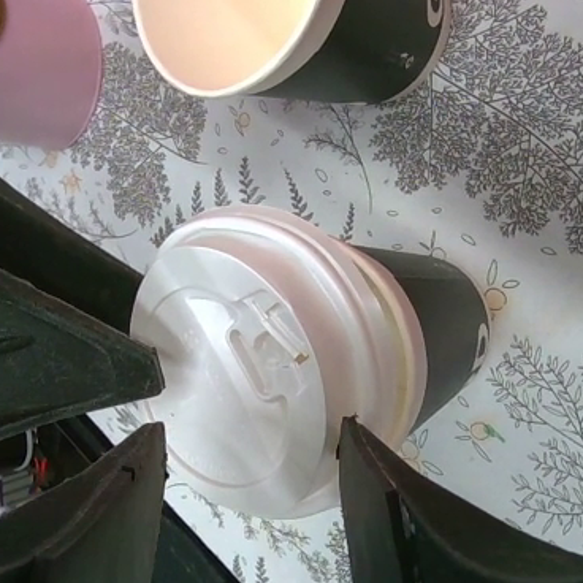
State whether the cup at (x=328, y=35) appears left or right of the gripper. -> right
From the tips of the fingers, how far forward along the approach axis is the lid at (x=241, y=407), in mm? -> 15
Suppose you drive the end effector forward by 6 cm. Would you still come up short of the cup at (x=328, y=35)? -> yes
